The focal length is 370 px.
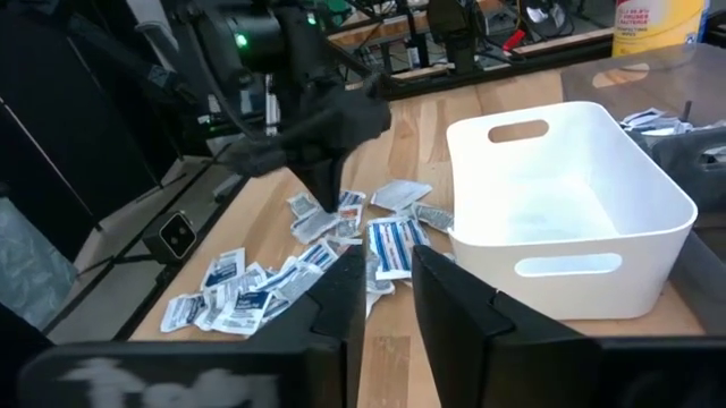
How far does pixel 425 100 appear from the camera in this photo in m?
0.698

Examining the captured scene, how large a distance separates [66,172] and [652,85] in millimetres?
3165

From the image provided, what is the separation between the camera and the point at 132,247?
2.385 meters

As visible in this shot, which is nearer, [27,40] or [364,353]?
[364,353]

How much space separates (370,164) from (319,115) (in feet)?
0.721

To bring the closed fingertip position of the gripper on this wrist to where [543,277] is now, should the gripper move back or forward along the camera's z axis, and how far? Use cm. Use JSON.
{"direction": "forward", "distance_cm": 12.1}

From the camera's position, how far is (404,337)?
28.3cm

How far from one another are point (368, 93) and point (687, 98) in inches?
14.43

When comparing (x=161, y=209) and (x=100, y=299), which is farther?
(x=161, y=209)

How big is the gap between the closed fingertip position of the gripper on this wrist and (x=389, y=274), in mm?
204

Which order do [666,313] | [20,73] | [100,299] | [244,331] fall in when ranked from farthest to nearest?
[20,73] > [100,299] > [244,331] > [666,313]

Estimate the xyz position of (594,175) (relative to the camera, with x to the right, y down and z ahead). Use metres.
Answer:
(0.222, -0.027, 0.349)

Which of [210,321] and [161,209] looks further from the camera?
[161,209]

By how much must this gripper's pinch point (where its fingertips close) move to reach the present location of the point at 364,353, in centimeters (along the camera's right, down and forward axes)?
(-0.8, 9.5, 17.1)

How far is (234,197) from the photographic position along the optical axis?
1.843 feet

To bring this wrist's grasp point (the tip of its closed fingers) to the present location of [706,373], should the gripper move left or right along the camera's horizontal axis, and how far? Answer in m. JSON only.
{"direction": "right", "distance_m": 0.023}

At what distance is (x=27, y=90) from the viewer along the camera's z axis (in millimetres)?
2328

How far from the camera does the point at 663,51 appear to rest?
407mm

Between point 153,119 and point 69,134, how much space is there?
72.8cm

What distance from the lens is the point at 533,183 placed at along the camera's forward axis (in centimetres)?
39.3

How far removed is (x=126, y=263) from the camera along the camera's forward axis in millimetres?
2239

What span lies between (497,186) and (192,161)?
139.23 inches

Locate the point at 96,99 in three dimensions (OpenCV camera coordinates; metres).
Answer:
(-1.979, -0.778, 2.734)

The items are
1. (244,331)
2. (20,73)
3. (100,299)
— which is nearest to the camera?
(244,331)

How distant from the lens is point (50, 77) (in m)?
2.449

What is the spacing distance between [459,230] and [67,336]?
88.07 inches

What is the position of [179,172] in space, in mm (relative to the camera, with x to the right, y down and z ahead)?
(-1650, -276, 3338)
